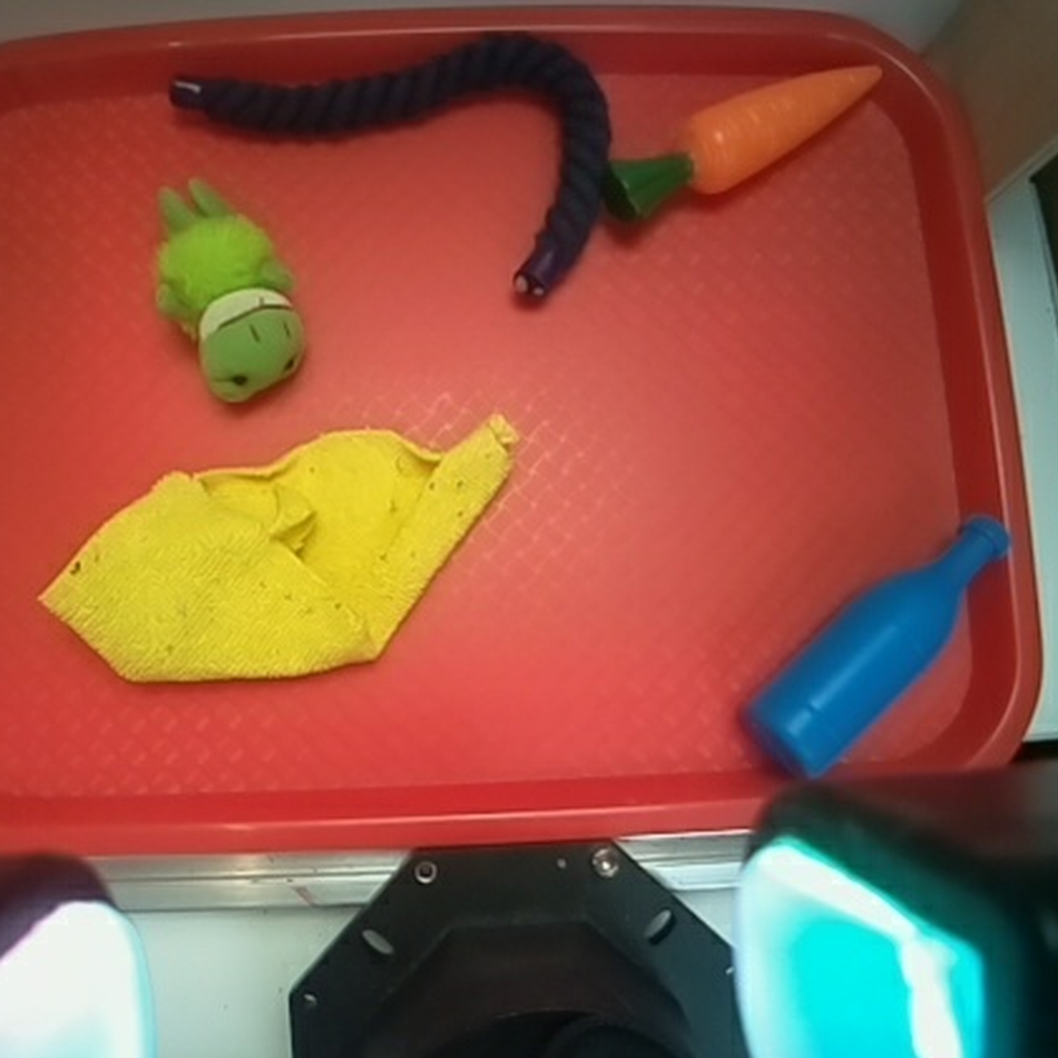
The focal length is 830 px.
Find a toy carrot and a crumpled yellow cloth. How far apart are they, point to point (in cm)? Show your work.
Toy carrot: pixel (765, 124), depth ≈ 30.6 cm
Crumpled yellow cloth: pixel (275, 564), depth ≈ 29.6 cm
Gap across the image ≈ 24.9 cm
Depth gap = 30.6 − 29.6 = 1.0 cm
Total distance = √(gap across the image² + depth gap²) = √(24.9² + 1.0²) = 24.9 cm
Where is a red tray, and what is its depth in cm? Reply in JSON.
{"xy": [438, 755], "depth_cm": 30.4}
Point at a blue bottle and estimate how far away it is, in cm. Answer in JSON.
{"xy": [868, 657], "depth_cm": 28.1}
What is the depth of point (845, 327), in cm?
32.0
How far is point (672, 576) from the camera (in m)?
0.311
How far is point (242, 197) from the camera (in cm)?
31.9
